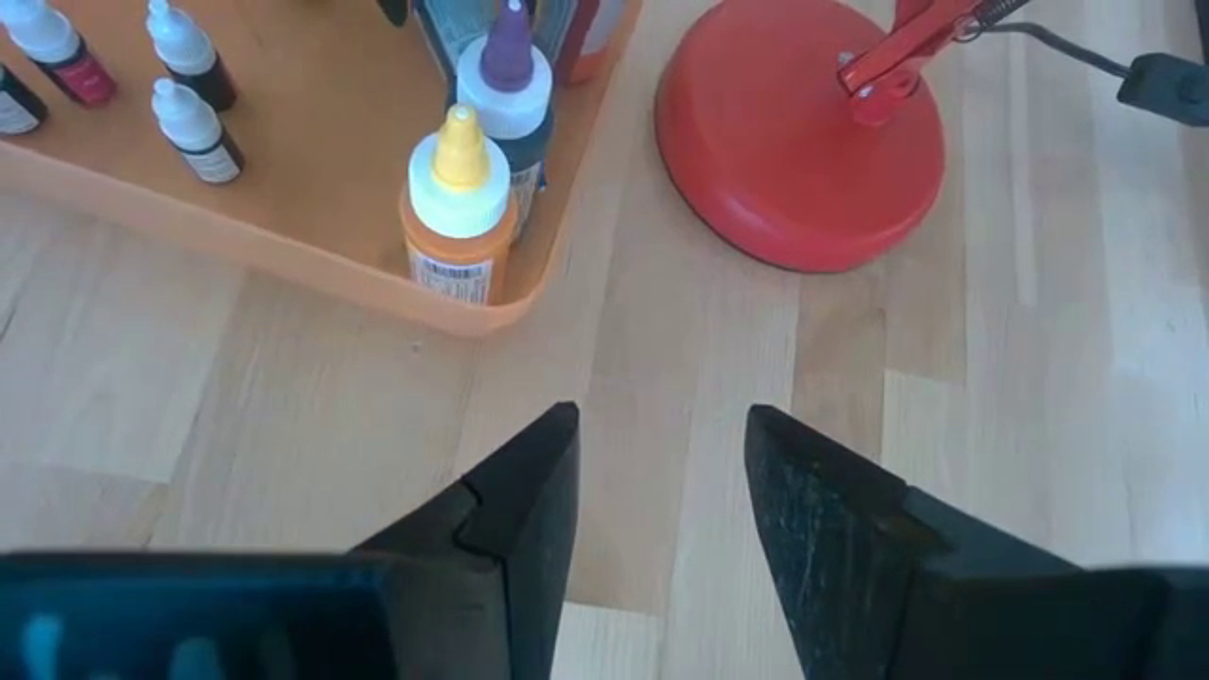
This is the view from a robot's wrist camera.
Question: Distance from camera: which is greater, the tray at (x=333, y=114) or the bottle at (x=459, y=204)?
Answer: The tray is further away.

